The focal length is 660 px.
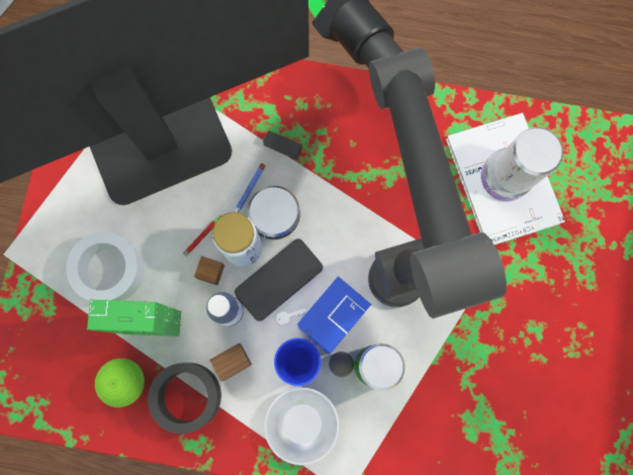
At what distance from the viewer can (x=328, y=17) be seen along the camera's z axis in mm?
1026

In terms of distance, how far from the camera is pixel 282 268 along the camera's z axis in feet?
3.56

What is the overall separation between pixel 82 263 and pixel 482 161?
0.68 metres

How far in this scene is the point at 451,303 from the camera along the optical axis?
66.4 cm

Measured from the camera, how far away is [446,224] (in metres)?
0.71

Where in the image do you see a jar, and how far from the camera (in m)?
(237, 238), 0.959 m

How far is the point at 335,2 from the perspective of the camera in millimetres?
1017

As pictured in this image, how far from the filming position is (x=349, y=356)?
40.95 inches

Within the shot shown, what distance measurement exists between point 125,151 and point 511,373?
2.407 feet

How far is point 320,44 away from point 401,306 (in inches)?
47.94

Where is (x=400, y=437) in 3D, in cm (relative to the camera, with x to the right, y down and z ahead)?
(13.2, 31.6, 104.9)

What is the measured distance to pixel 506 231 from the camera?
43.01 inches

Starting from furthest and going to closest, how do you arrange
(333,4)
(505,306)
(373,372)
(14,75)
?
(505,306) > (333,4) > (373,372) > (14,75)

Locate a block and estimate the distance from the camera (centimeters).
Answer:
(282, 144), 110.7 centimeters

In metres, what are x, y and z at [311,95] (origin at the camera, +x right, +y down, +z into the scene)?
(-0.009, -0.246, 1.150)

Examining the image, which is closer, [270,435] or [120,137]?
[270,435]

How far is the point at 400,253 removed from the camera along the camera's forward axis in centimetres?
92.0

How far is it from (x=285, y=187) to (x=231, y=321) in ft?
0.82

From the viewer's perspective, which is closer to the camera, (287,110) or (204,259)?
(204,259)

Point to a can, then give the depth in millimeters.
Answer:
[380, 366], 948 millimeters
